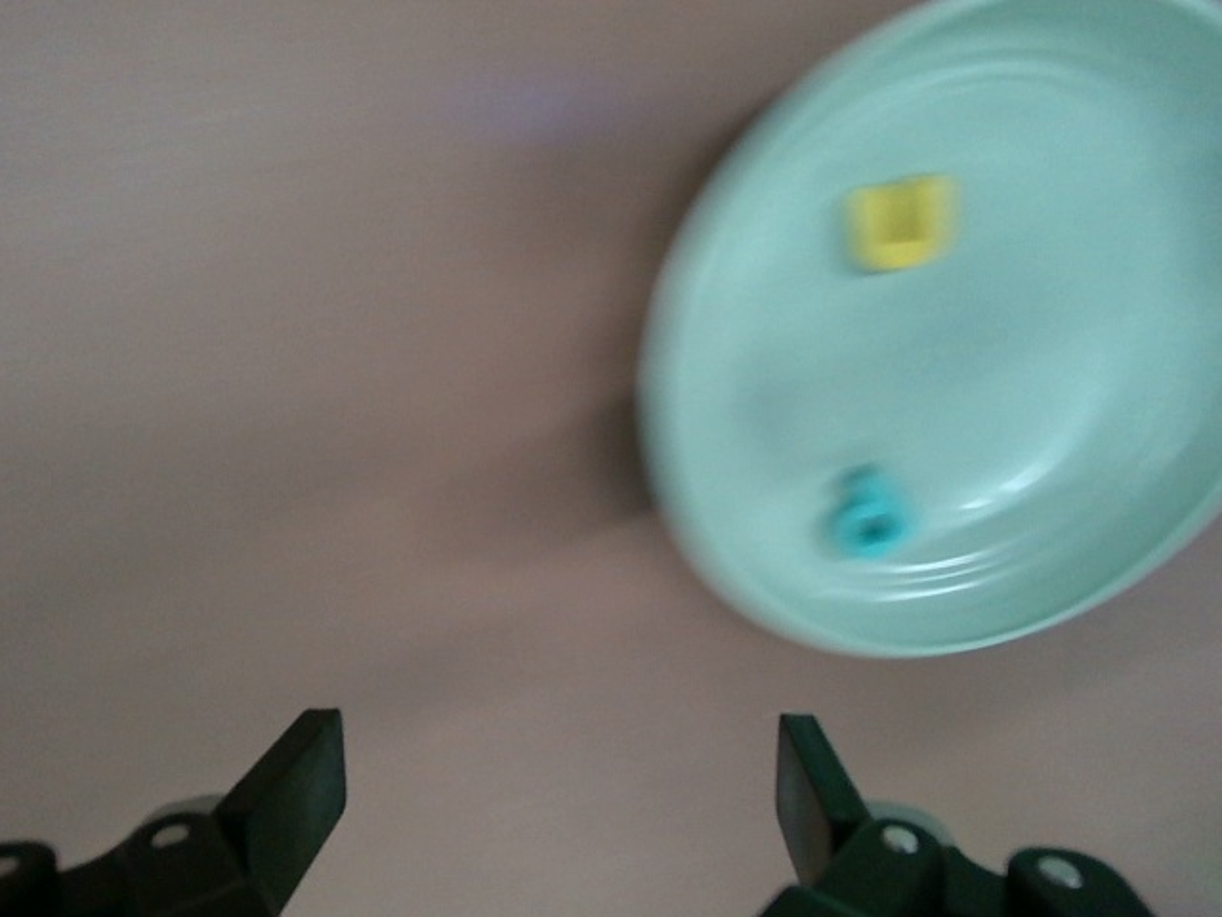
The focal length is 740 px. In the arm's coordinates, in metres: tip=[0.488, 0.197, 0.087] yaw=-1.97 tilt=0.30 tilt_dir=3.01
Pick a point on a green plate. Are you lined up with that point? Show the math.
Green plate: at (1068, 574)
Going straight down, the gripper lands at: (557, 525)
Gap right in the picture ~ 0.178 m
Gap up in the picture ~ -0.020 m
Picture right, in the arm's axes = (cos(yaw), sin(yaw)) = (cos(-1.97), sin(-1.97)) = (-0.389, -0.921)
Picture up, in the arm's axes = (-sin(yaw), cos(yaw)) = (0.921, -0.389)
Move = gap right * picture right + gap up * picture up = 0.178 * (-0.389, -0.921) + (-0.020) * (0.921, -0.389) = (-0.088, -0.156) m
Goal = tip + move = (0.488, 0.197) + (-0.088, -0.156) = (0.400, 0.041) m
Distance to move = sqrt((-0.088)**2 + (-0.156)**2) = 0.179 m
Lined up (within 0.02 m)? 0.179 >= 0.02, so no
